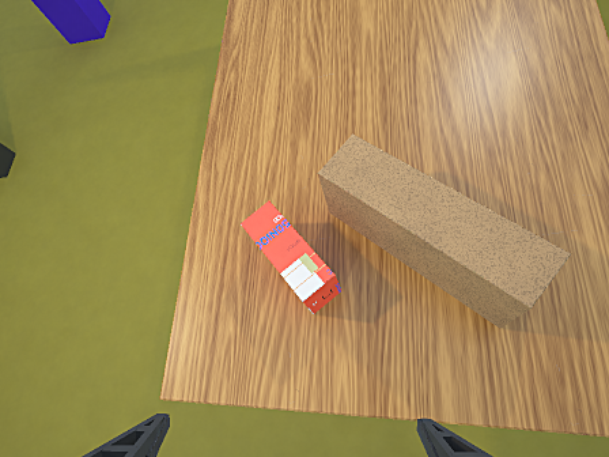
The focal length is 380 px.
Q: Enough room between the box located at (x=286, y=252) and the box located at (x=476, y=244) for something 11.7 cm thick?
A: No
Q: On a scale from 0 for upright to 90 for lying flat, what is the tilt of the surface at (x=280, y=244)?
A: 90°
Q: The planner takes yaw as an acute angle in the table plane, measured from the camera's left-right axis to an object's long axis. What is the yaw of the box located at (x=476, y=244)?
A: 41°
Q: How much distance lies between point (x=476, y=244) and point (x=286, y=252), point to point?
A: 19.1 cm
